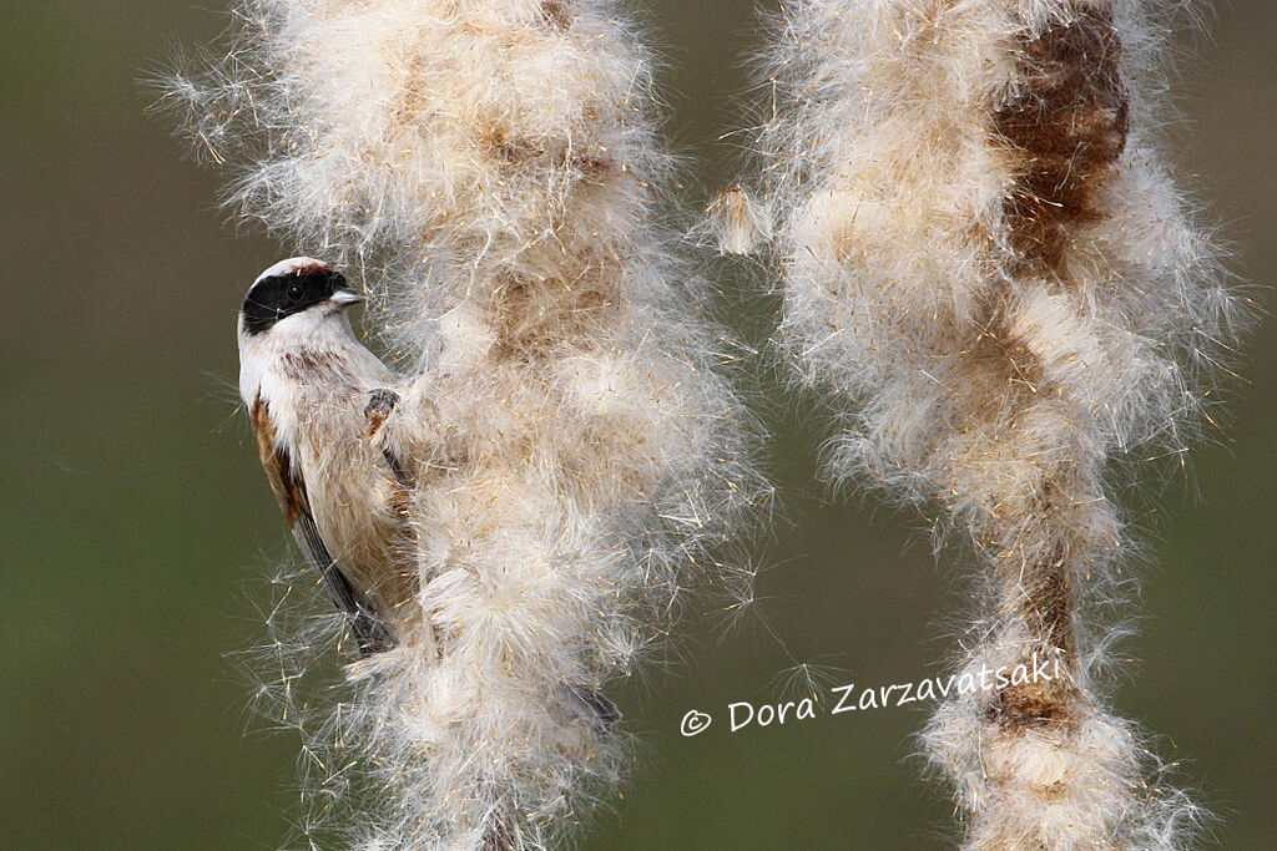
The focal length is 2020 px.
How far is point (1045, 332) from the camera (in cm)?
32.9
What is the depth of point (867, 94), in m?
0.336
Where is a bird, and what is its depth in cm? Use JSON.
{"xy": [343, 456], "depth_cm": 34.7}
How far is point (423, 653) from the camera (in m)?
0.343
